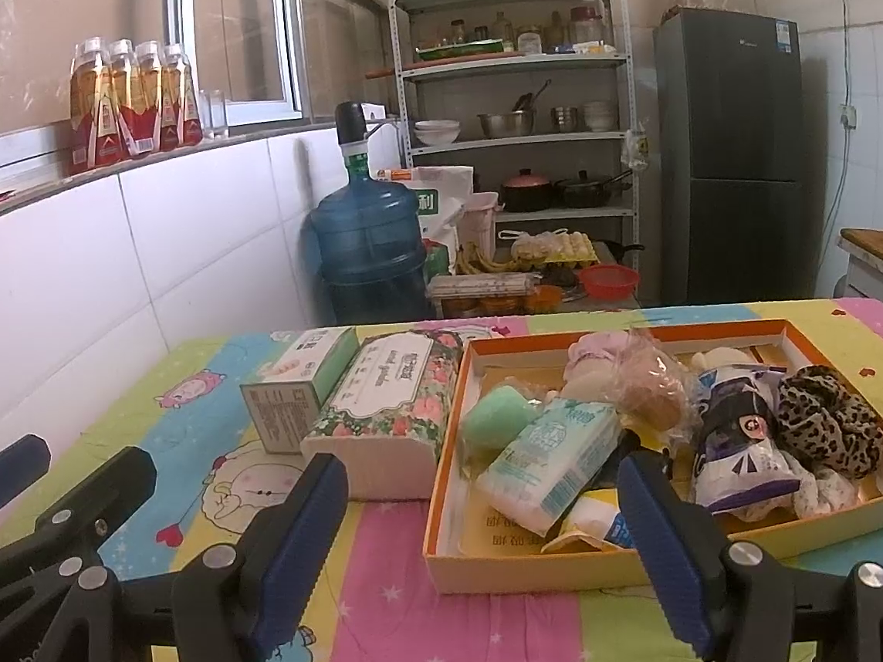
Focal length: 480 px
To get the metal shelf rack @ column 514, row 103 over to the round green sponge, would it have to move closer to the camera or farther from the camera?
Closer.
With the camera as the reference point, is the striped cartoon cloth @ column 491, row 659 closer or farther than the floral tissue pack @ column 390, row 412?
Closer.
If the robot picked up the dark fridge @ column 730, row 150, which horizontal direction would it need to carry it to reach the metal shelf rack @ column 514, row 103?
Left.
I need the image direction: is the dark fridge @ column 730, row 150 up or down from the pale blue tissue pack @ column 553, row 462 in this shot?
Up.
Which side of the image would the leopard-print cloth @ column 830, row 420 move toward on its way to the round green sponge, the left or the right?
Left.
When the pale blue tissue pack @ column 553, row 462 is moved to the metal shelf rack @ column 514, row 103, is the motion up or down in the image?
Up.
